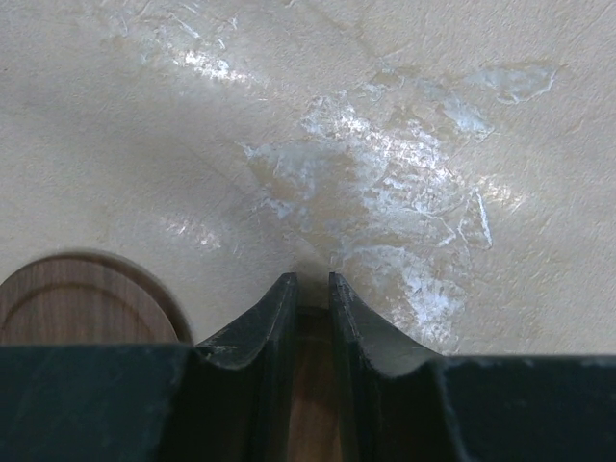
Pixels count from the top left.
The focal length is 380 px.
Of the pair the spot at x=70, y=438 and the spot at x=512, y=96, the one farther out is the spot at x=512, y=96.
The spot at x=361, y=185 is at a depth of 14.5 centimeters.
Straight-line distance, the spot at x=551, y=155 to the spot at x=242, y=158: 11.6 centimeters.
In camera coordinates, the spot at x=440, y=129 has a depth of 14.0 centimeters.
